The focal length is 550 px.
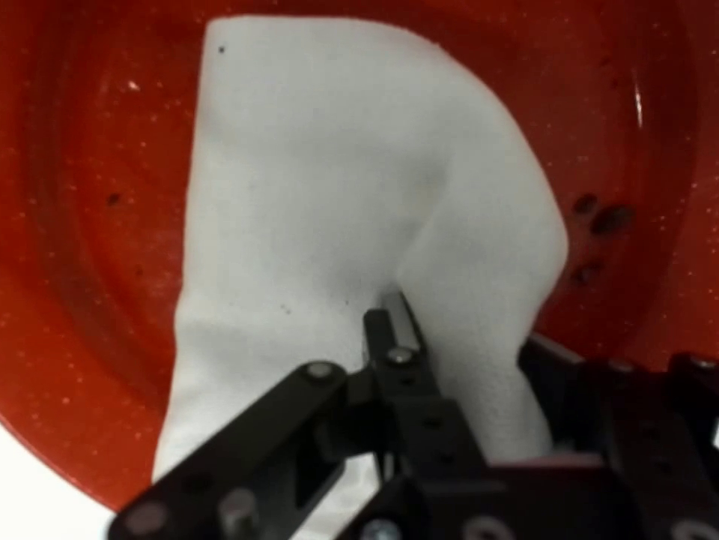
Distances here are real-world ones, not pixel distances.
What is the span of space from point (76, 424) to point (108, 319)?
3.5cm

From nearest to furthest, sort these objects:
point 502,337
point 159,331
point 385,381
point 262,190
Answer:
point 385,381
point 502,337
point 262,190
point 159,331

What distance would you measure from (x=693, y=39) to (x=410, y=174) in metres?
0.084

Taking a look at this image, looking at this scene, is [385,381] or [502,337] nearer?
[385,381]

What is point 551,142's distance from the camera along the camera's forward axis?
172mm

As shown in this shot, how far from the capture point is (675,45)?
0.156 metres

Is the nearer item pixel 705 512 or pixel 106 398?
pixel 705 512

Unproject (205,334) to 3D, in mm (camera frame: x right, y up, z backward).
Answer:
(-48, -20, -168)

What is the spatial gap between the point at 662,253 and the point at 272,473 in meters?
0.143

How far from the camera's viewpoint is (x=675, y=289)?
0.583 feet

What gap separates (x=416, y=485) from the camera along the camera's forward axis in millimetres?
81

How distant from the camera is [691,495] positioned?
0.258 ft

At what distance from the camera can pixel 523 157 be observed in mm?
148

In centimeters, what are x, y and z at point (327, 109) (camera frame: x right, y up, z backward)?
(-0.9, 4.5, -15.4)

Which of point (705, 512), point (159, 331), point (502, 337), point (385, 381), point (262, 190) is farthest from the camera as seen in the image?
point (159, 331)

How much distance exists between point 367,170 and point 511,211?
1.65 inches

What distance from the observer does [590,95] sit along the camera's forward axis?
168 millimetres

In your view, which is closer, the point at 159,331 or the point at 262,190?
the point at 262,190

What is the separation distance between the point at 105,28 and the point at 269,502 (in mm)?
131

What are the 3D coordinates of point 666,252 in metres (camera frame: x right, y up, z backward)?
(0.096, 0.006, -0.177)

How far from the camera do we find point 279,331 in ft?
0.548

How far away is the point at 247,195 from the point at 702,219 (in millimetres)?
136

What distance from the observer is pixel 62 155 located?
0.520 feet
